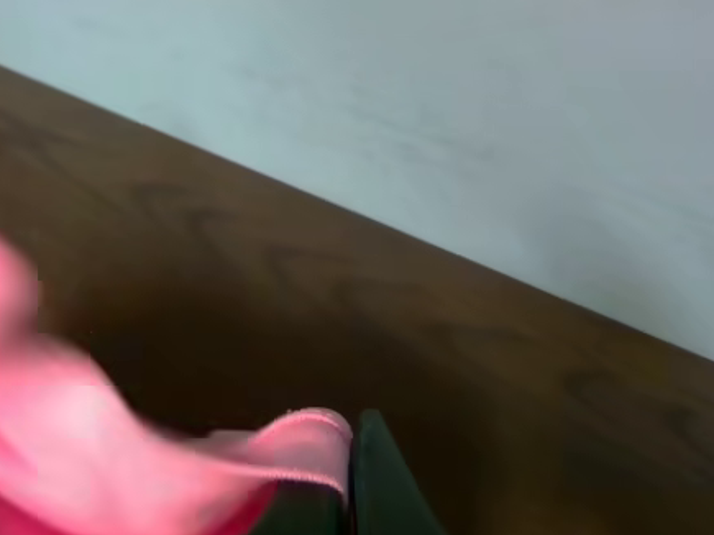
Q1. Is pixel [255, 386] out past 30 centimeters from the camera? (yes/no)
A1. Yes

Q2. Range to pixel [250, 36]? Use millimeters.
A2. The camera is 535 millimeters from pixel [250, 36].

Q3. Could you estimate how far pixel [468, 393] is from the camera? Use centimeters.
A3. It's 49.8 centimeters away.

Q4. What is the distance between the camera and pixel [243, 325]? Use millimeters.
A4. Close to 536 millimeters.

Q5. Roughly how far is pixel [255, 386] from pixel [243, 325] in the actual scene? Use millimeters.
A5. Somewhere around 69 millimeters.

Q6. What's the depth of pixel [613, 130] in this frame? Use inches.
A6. Looks like 16.5 inches.

